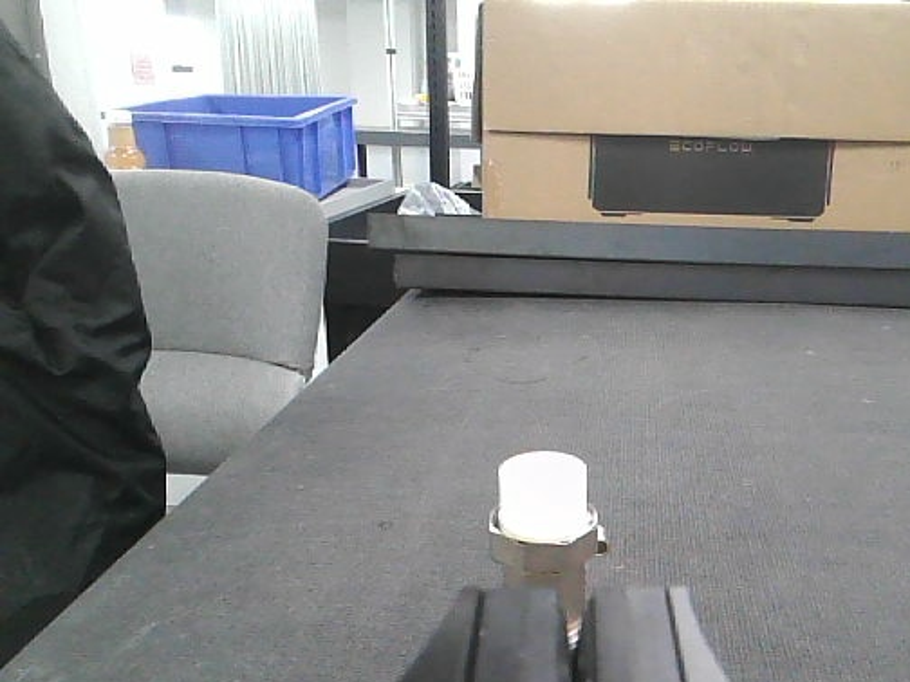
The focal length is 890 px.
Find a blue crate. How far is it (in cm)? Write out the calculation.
Position in the image: (244, 134)
Endpoints: (138, 147), (356, 147)
Apparent size = 356 - 138 = 218 px
Actual size: about 41.9 cm
Distance = focal length * actual size / apparent size = 890 * 41.9 / 218 = 171.1 cm
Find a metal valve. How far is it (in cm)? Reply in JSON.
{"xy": [542, 515], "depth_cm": 31.2}
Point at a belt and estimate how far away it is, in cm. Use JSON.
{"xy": [869, 470], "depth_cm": 52.8}
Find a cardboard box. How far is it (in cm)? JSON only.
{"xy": [715, 112], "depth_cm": 90.6}
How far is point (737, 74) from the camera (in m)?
0.895
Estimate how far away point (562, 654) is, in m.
0.089
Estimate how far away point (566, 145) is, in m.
0.927
